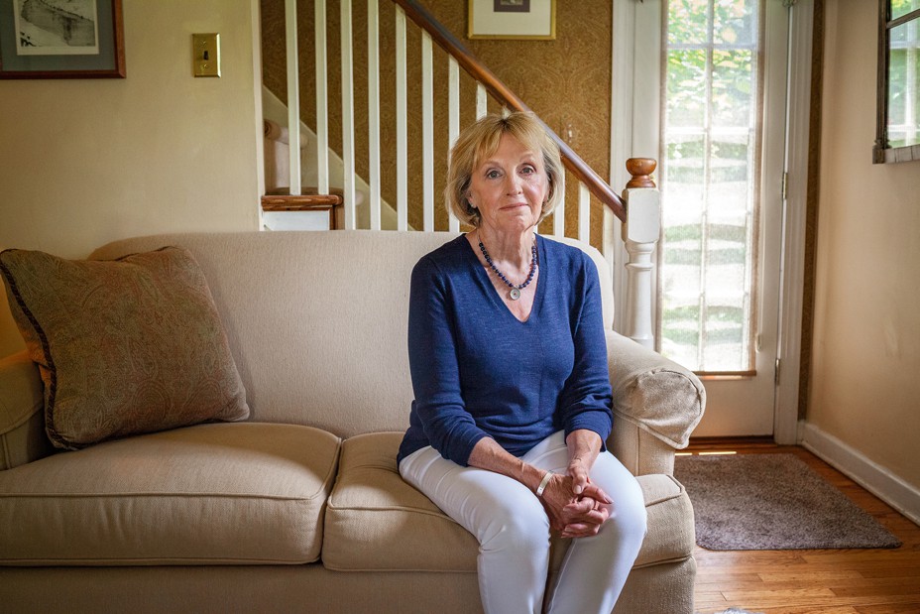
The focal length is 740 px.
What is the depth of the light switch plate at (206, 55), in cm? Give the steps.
Endpoints: (205, 33), (206, 77)
Real span ≈ 14.4 cm
Span in the image = √((206 - 205)² + (77 - 33)²) = 44 px
Depth = focal length · real span / span in the image = 740 · 14.4 / 44 = 242.2 cm
